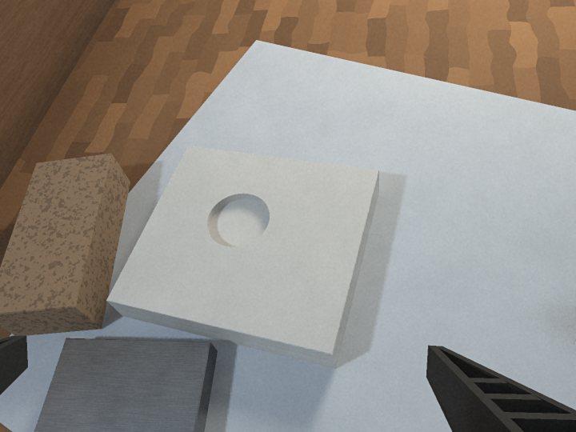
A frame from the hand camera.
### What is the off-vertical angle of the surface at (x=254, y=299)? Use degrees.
90

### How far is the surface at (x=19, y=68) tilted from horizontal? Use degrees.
90

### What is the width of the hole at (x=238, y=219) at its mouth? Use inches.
2

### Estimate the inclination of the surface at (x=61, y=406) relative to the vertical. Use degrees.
90

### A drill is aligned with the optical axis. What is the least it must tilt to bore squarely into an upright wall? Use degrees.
54

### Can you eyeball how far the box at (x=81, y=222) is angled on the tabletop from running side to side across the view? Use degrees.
88

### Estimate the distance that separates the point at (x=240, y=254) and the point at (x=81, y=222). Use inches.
5

